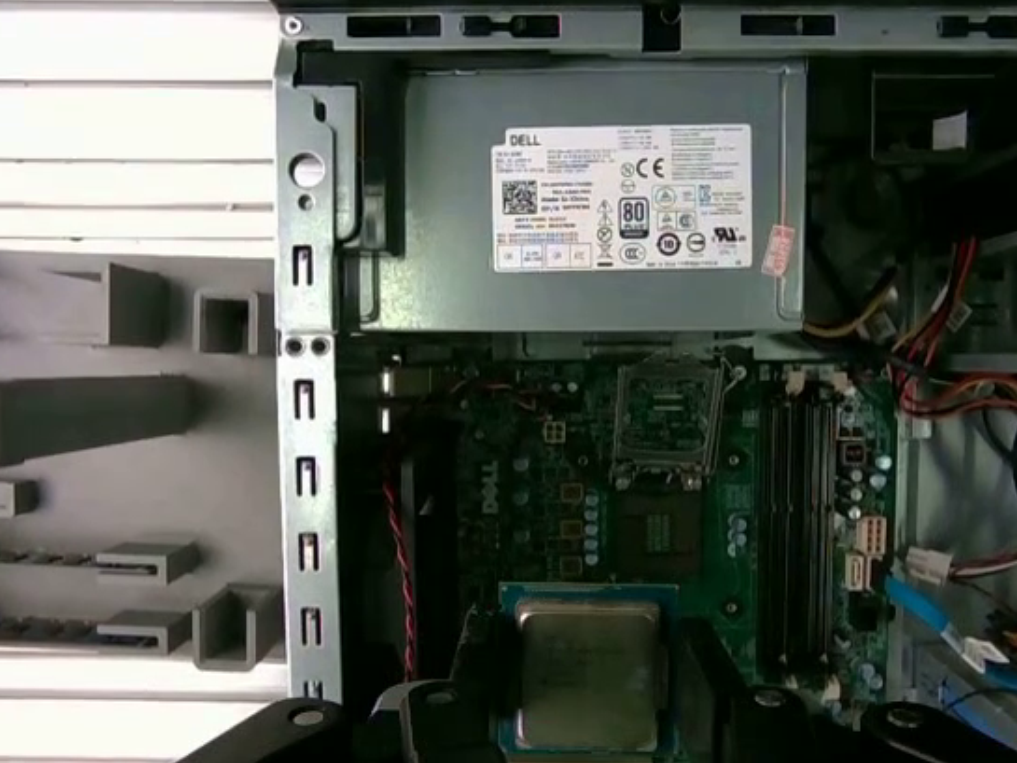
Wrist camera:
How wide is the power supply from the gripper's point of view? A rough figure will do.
3 inches wide.
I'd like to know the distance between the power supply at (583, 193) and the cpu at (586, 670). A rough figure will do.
It comes to 5 inches.
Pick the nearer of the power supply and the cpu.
The cpu.
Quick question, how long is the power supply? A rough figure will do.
I'd say 5 inches.
